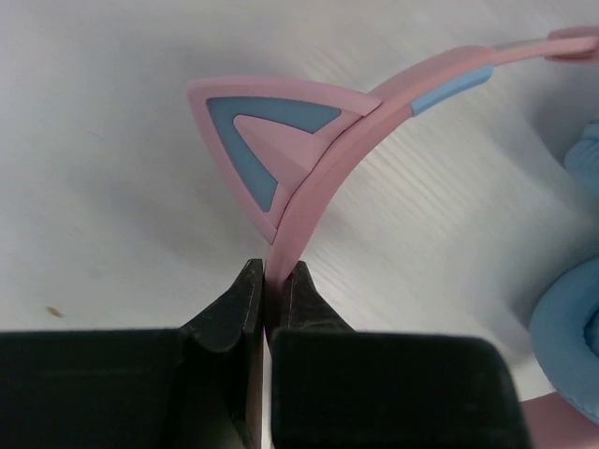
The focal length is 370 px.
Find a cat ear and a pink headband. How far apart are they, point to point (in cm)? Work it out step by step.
Cat ear: at (267, 128), depth ≈ 10.5 cm
Pink headband: at (306, 161), depth ≈ 10.7 cm
Gap in the image plane ≈ 1.4 cm
Depth gap = 10.7 - 10.5 = 0.2 cm
Straight-line distance = sqrt(gap in the image plane^2 + depth gap^2) = sqrt(1.4^2 + 0.2^2) = 1.4 cm
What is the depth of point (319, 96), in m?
0.100
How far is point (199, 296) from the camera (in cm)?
17.5
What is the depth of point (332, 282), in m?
0.177
